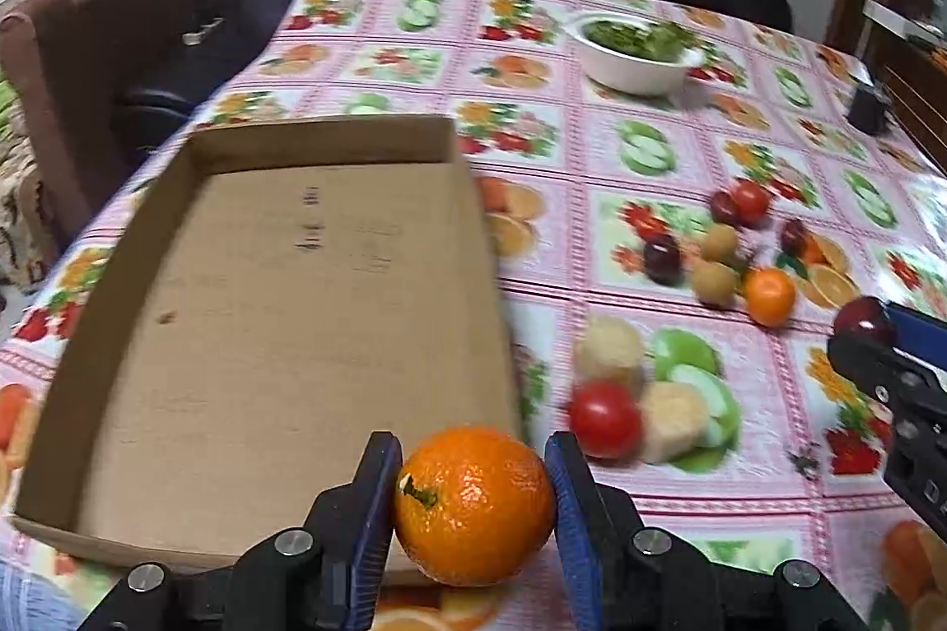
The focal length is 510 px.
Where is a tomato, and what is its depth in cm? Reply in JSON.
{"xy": [604, 412], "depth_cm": 19.8}
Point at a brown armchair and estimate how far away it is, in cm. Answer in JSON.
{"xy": [105, 22], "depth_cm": 93.4}
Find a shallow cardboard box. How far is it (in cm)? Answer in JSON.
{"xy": [297, 289], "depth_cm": 26.8}
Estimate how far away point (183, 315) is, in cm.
25.2
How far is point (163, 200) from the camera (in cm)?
29.2
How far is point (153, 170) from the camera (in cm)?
36.1
